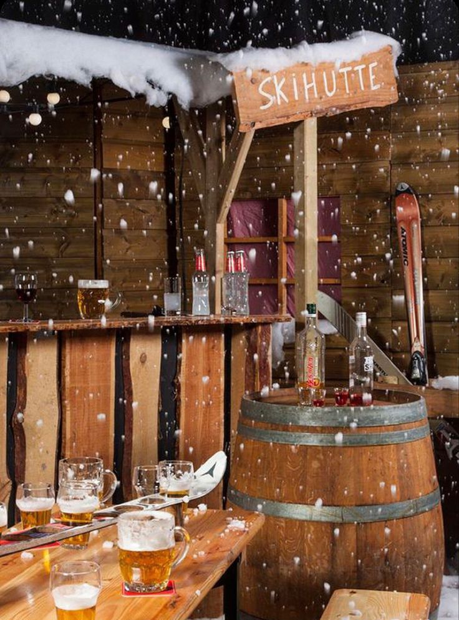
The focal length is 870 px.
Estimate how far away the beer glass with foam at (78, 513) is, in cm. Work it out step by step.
Edge pixels: (78, 481), (78, 548)
True size ≈ 14.6 cm
Apparent size = 548 - 481 = 67 px
Depth = focal length * true size / apparent size = 870 * 14.6 / 67 = 189.6 cm
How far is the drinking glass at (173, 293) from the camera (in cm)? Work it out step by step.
Edge pixels: (172, 276), (172, 315)
True size ≈ 16.4 cm
Apparent size = 315 - 276 = 39 px
Depth = focal length * true size / apparent size = 870 * 16.4 / 39 = 365.8 cm
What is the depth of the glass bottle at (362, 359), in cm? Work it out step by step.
Edge pixels: (361, 312), (361, 405)
True size ≈ 32.9 cm
Apparent size = 405 - 312 = 93 px
Depth = focal length * true size / apparent size = 870 * 32.9 / 93 = 307.8 cm
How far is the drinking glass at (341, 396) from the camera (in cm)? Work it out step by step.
Edge pixels: (341, 388), (341, 406)
True size ≈ 6.2 cm
Apparent size = 406 - 388 = 18 px
Depth = focal length * true size / apparent size = 870 * 6.2 / 18 = 299.7 cm
